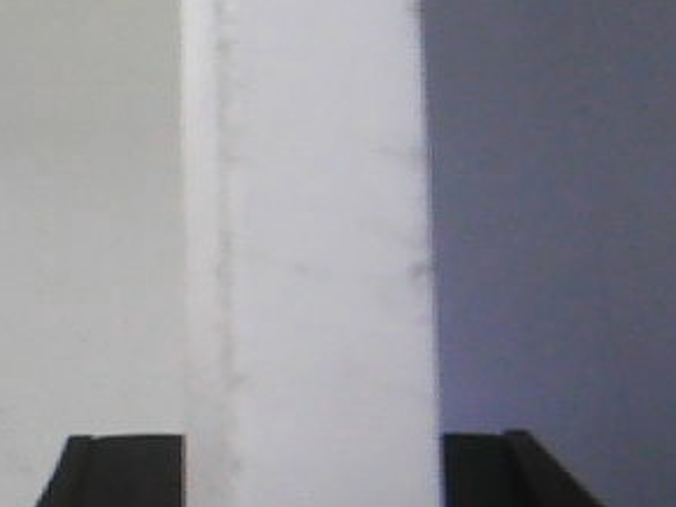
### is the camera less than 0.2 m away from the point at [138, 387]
no

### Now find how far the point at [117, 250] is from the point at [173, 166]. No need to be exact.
about 0.03 m

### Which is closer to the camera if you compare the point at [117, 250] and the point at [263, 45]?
the point at [263, 45]

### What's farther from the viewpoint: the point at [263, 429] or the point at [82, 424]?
the point at [82, 424]

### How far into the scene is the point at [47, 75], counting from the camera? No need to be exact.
about 0.32 m

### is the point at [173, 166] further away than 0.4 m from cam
no

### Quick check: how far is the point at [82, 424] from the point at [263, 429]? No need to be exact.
about 0.25 m

